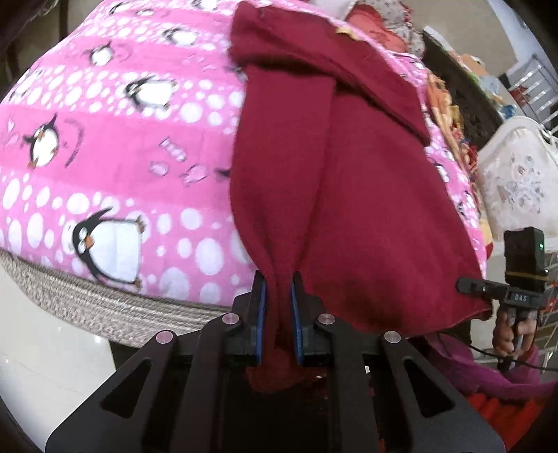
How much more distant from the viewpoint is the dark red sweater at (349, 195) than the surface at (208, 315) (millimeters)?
48 millimeters.
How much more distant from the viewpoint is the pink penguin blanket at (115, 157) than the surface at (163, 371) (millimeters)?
71 millimeters.
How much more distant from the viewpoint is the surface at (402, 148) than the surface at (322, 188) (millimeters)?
61 millimeters.
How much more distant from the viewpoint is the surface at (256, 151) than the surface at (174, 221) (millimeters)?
27 millimeters.
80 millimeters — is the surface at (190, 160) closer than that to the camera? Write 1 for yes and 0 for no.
0
